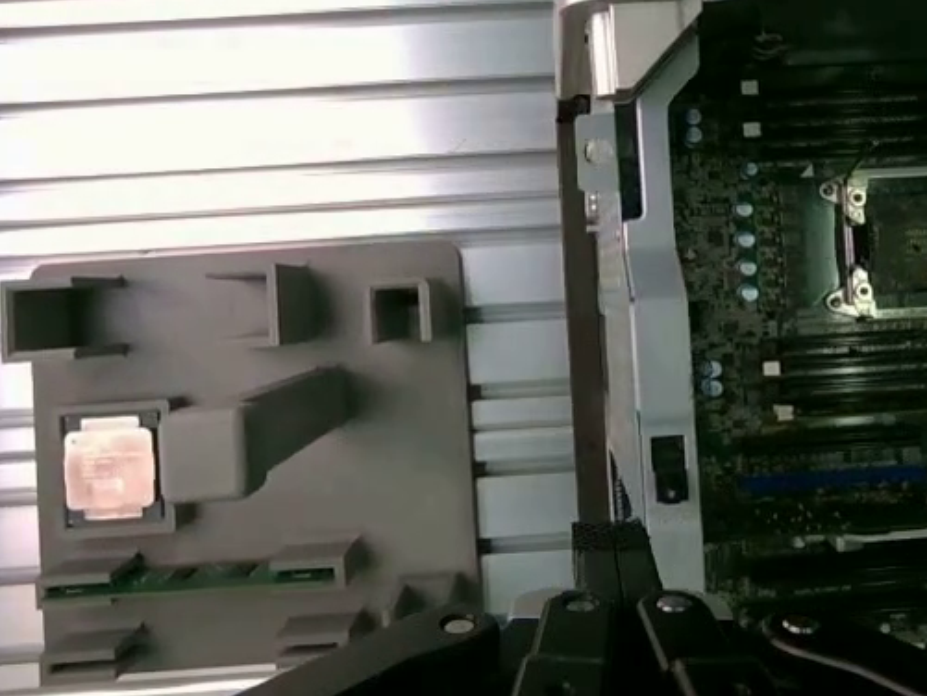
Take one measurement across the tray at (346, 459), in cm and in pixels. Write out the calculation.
Physical size ≈ 22.0 cm
Edge pixels: (38, 476), (472, 447)
Size in pixels = sqrt((472 - 38)^2 + (476 - 447)^2) = 435 px
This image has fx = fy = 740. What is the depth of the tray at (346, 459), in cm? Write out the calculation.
Distance from the camera = focal length * physical size / size in pixels = 740 * 22.0 / 435 = 37.4 cm
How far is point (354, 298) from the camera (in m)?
0.38
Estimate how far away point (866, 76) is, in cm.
36.7
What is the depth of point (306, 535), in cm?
37.0
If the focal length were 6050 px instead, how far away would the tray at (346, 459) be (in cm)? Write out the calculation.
Distance from the camera = focal length * physical size / size in pixels = 6050 * 22.0 / 435 = 306.0 cm
